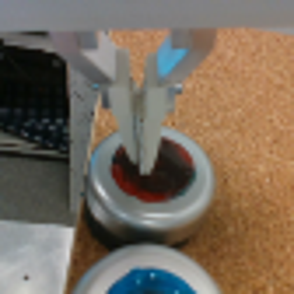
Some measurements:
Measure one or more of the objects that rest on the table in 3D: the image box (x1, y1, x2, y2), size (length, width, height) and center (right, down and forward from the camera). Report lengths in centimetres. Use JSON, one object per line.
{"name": "round silver tin", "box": [88, 130, 214, 245], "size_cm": [6.5, 5.9, 3.7], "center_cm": [0.1, 2.6, 19.9]}

